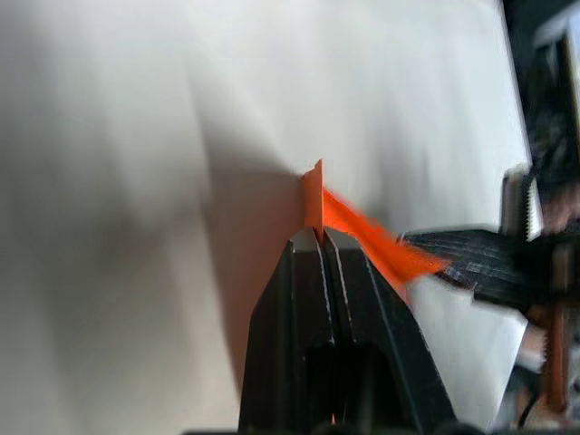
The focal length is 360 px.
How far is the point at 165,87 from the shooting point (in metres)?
0.105

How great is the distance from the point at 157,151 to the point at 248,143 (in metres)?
0.034

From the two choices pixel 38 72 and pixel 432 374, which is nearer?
pixel 432 374

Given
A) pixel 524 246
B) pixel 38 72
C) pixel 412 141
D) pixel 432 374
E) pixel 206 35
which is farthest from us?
pixel 412 141

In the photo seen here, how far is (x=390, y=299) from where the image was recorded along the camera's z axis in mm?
68

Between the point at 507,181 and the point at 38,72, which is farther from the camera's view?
the point at 507,181

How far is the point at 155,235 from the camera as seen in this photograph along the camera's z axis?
0.317ft

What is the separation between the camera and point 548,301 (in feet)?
0.532

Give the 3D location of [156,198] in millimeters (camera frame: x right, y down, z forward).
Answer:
(-37, -5, 98)

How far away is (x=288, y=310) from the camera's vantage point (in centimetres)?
6.4

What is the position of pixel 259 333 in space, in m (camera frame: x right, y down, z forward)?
(-0.005, 0.021, 0.064)

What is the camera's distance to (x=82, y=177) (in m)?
0.087

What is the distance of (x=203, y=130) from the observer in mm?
112

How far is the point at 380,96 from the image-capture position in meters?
0.204

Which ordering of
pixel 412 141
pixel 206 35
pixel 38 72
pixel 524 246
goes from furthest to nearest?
pixel 412 141 → pixel 524 246 → pixel 206 35 → pixel 38 72

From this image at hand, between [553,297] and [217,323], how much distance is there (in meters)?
0.153

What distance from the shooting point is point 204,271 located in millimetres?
105

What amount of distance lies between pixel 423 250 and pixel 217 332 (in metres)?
0.092

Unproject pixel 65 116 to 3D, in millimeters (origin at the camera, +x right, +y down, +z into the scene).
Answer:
(-54, -24, 86)

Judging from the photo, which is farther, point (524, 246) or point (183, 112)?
point (524, 246)

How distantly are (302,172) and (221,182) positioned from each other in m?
0.040

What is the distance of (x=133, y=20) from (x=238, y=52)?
3.7 cm

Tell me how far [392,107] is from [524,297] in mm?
124
